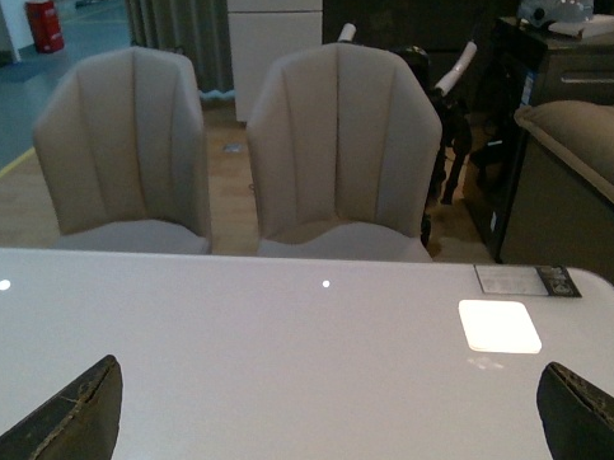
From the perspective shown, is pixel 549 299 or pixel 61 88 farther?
pixel 61 88

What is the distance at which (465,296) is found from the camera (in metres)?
0.721

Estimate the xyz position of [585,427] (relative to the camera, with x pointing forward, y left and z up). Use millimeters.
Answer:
(85, -47, -34)

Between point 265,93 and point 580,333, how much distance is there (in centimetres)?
77.8

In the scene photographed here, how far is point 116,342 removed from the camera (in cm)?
62.9

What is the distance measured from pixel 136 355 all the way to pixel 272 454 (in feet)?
0.742

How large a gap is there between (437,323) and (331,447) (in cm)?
24.9

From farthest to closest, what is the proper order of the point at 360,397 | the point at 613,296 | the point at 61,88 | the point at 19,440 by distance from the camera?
the point at 61,88, the point at 613,296, the point at 360,397, the point at 19,440

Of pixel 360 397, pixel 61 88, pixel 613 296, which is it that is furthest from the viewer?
pixel 61 88

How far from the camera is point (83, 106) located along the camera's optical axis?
1.133 m

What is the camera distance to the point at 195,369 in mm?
589

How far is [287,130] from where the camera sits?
1.154m

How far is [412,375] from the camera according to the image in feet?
1.918

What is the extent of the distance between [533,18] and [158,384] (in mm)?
1882

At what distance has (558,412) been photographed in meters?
0.092

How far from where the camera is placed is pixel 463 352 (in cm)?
62.1

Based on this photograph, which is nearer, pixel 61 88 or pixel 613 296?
pixel 613 296

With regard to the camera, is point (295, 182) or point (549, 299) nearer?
point (549, 299)

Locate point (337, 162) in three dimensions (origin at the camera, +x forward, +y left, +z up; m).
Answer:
(1.226, -0.071, 0.161)

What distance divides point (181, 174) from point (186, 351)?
2.138 feet

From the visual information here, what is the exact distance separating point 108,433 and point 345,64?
1.128 metres

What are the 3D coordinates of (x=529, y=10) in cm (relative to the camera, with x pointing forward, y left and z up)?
(188.5, -79.3, 78.2)

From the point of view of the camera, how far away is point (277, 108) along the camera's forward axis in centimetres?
112.5
